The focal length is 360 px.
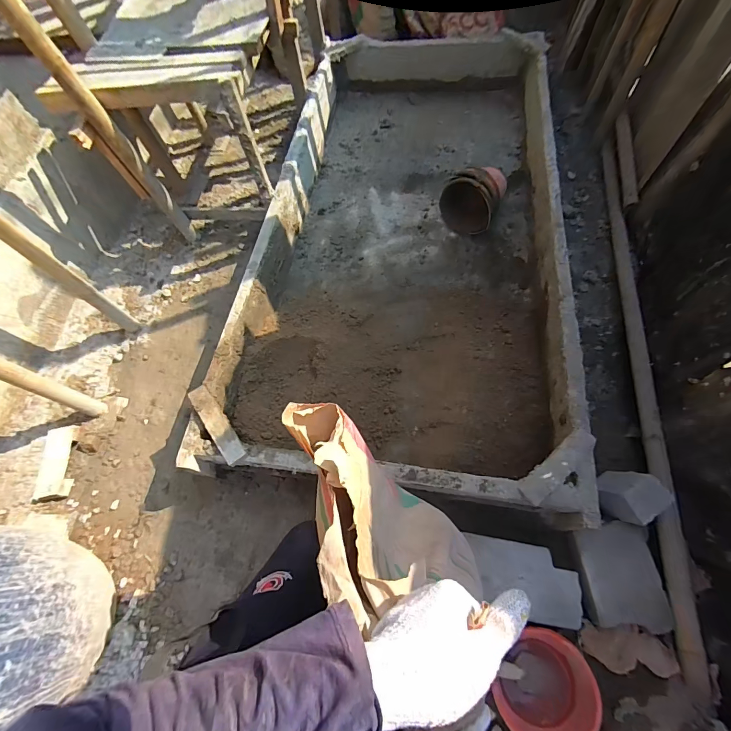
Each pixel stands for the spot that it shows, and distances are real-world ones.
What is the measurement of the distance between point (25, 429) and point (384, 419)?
4.633 feet

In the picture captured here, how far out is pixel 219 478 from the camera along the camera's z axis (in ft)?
4.201

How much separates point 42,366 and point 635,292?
2.436 meters

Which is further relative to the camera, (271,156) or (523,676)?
(271,156)

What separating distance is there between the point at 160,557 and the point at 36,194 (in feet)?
4.806

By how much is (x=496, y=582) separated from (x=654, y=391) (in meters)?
0.828

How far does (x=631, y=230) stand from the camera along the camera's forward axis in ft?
5.212

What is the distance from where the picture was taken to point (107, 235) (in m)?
1.738

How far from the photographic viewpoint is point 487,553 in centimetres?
107.1

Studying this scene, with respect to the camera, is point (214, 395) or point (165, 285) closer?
point (214, 395)

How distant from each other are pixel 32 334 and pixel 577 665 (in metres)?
2.159

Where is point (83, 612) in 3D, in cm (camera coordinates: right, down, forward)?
(-73.4, 64.4, 93.0)

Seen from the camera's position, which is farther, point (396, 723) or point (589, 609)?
point (589, 609)

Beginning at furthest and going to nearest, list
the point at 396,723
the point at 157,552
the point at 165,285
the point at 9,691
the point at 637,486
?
1. the point at 165,285
2. the point at 157,552
3. the point at 637,486
4. the point at 9,691
5. the point at 396,723

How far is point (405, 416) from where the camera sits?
1323mm

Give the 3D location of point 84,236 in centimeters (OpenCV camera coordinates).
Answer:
(-126.9, -58.1, 161.4)

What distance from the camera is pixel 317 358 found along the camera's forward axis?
130.6cm

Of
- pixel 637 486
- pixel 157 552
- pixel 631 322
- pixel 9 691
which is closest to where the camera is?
pixel 9 691

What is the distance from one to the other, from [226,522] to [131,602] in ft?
1.141

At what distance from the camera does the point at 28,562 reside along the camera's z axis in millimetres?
851

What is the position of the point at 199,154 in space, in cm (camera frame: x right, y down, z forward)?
(-95.1, -121.0, 205.4)

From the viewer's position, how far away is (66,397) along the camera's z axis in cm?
130.4

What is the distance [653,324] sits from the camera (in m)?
1.323
